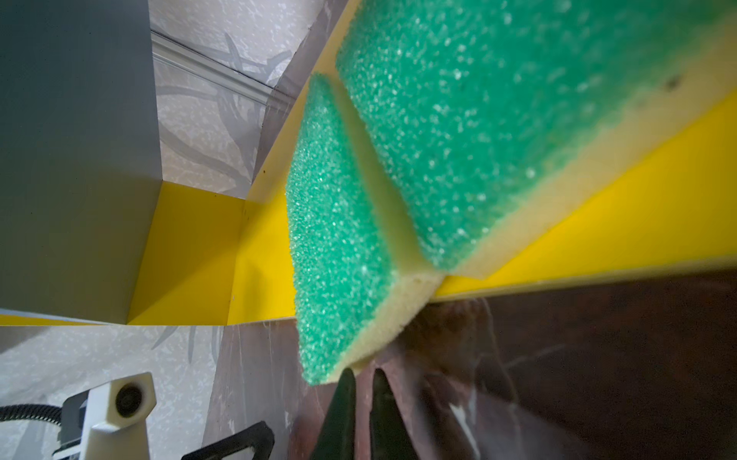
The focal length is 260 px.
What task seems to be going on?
Picking up or placing a sponge
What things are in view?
Green and cream sponges, a yellow surface, a grey panel, dark gripper fingers, a white device with a black cable, a dark marbled surface and a pale patterned background.
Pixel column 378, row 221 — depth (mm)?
71 mm
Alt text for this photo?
Green-topped sponges on a yellow surface, near a gripper
